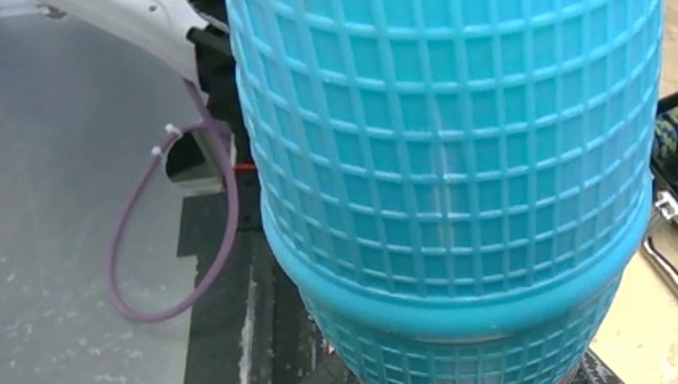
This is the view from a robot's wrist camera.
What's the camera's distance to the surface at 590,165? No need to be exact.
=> approximately 6 cm
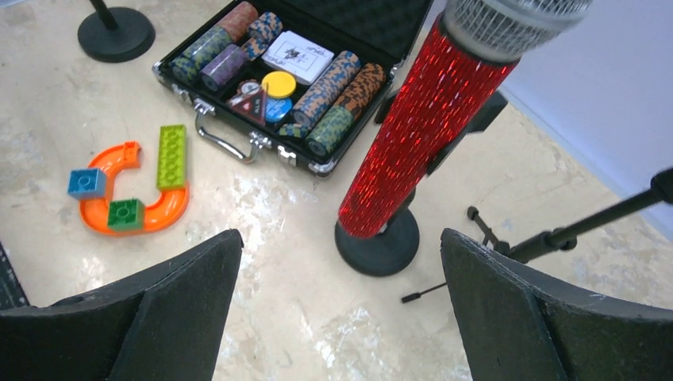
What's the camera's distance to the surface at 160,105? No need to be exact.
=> approximately 50 cm
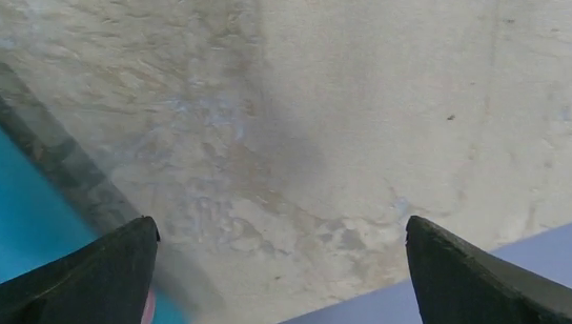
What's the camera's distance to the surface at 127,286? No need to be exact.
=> approximately 13 cm
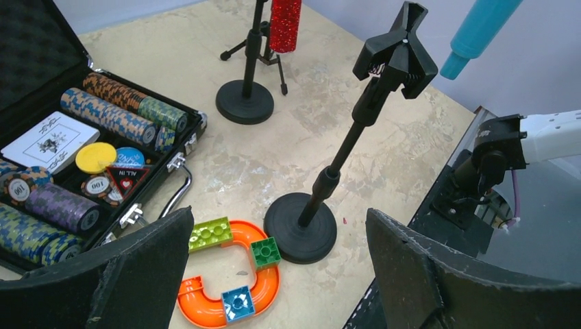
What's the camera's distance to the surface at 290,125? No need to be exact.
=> approximately 56 cm
